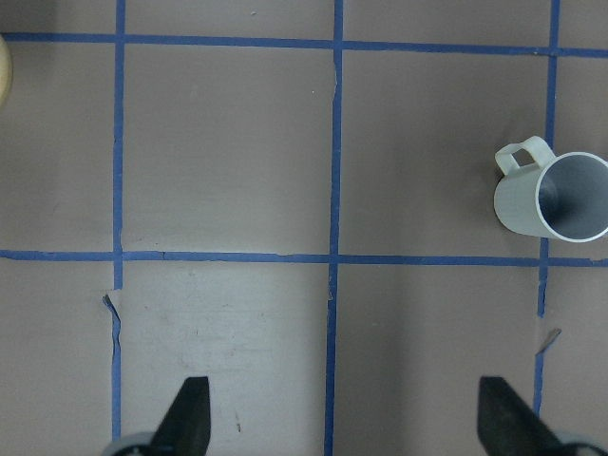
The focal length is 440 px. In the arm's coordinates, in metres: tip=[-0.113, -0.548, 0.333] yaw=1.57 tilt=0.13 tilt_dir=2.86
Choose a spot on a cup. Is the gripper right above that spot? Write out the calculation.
Cup: at (547, 195)
Spot straight below the gripper: (310, 284)
Offset right in the image: about 0.272 m
Offset up in the image: about 0.095 m
Image right, in the arm's axes = (cos(yaw), sin(yaw)) = (cos(1.57), sin(1.57)) = (0.001, 1.000)
Image up, in the arm's axes = (-sin(yaw), cos(yaw)) = (-1.000, 0.001)
Move = offset right * image right + offset up * image up = 0.272 * (0.001, 1.000) + 0.095 * (-1.000, 0.001) = (-0.095, 0.272) m
Goal = tip + move = (-0.113, -0.548) + (-0.095, 0.272) = (-0.208, -0.276) m
Distance to move = sqrt((-0.095)^2 + 0.272^2) = 0.288 m
Lined up (within 0.02 m)? 0.288 >= 0.02, so no
